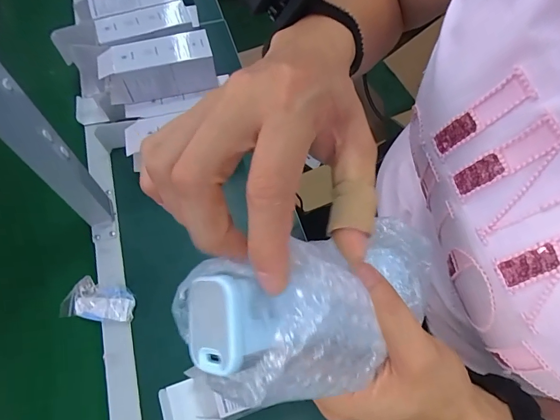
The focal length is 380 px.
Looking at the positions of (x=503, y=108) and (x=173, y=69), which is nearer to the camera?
(x=503, y=108)

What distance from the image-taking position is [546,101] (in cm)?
16.7

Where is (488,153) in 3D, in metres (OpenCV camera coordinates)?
(0.105, -0.028, 0.188)

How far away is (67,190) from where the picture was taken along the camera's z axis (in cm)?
53.9

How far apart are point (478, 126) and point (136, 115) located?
0.580m

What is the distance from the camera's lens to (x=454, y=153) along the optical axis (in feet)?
0.668

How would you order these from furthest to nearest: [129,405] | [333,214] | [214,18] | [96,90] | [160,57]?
[214,18] → [96,90] → [160,57] → [129,405] → [333,214]

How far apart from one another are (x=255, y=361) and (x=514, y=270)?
0.425 feet

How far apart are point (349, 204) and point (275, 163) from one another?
0.151ft

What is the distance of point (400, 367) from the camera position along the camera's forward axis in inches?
7.69

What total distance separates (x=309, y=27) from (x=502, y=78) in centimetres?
11.4

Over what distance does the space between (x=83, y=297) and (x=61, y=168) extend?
7.40 inches

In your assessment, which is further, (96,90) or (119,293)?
(96,90)

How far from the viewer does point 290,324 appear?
5.77 inches

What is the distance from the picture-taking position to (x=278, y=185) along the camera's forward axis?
139mm

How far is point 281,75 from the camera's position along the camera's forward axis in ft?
0.484

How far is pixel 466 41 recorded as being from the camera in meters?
0.199

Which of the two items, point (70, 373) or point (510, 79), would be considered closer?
point (510, 79)

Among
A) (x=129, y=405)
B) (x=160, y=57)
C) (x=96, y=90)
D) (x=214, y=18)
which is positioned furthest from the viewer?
(x=214, y=18)

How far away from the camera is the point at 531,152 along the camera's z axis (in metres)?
0.175

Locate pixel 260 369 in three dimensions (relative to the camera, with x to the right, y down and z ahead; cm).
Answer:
(-0.8, 6.3, 14.8)

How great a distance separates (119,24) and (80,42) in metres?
0.071

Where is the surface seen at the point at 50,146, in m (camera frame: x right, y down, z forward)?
(-0.285, -0.078, 0.468)
